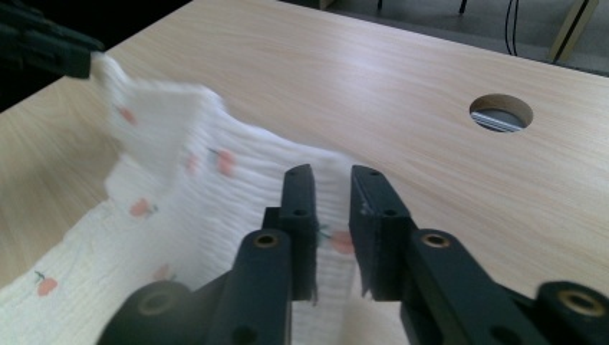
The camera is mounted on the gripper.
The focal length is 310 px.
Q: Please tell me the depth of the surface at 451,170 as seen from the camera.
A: Roughly 24.7 cm.
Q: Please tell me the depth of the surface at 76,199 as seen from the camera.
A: Roughly 30.9 cm.
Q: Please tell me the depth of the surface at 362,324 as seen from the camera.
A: Roughly 19.3 cm.
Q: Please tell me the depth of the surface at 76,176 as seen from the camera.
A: Roughly 33.0 cm.
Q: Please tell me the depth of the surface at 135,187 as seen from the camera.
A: Roughly 29.9 cm.
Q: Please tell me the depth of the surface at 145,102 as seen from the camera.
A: Roughly 22.2 cm.
